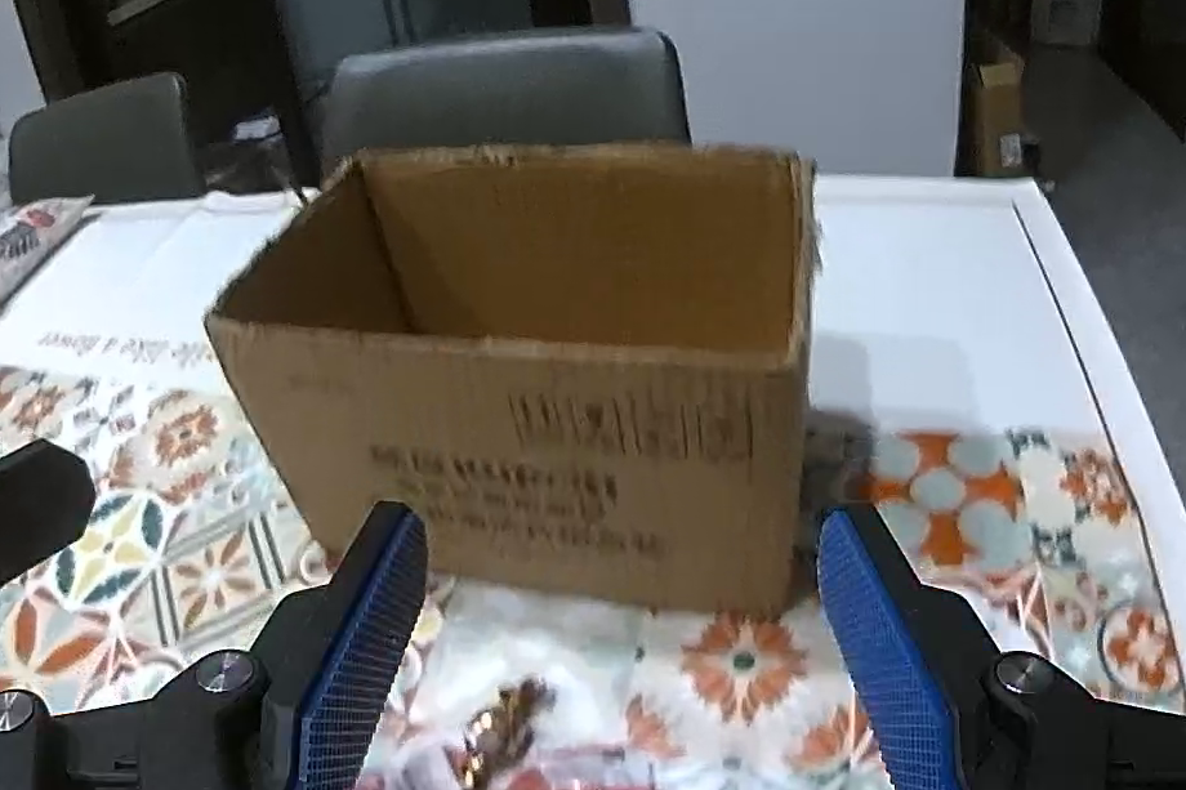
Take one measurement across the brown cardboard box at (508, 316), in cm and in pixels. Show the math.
Real size ≈ 20.2 cm
Opposite edges: (495, 580), (517, 148)
Apparent size = √((517 − 495)² + (580 − 148)²) = 433 px
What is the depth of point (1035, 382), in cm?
41.8
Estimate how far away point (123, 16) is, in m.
1.869
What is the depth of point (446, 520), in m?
0.322
